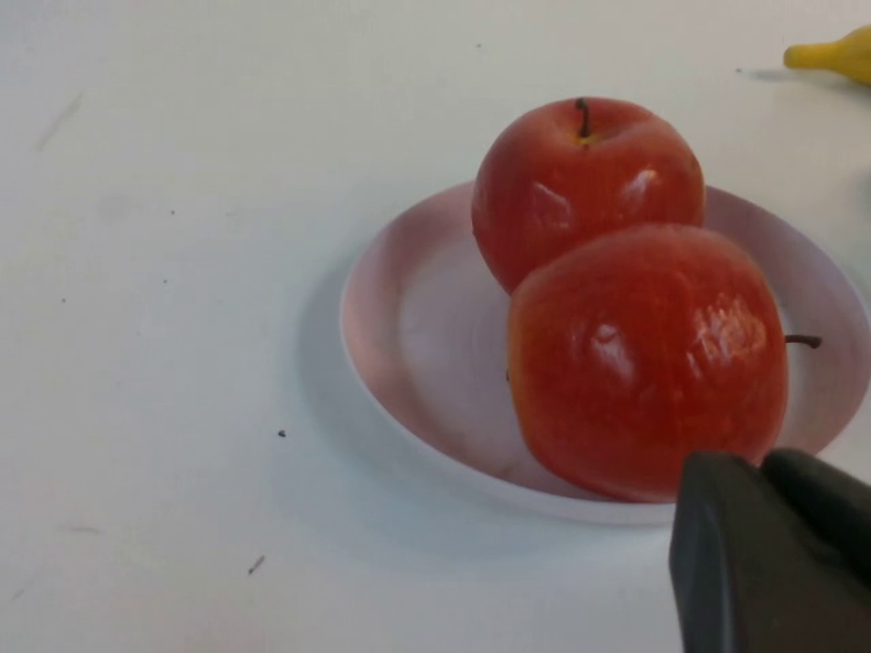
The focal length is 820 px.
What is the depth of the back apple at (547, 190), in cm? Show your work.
True size ≈ 7.6 cm
Edges: (472, 218), (685, 142)
Size in the image = √((685 - 472)² + (218 - 142)²) = 226 px
Depth = focal length × true size / size in the image = 820 × 7.6 / 226 = 27.6 cm
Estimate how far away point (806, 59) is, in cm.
45.4
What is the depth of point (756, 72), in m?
0.473
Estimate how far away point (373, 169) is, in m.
0.405
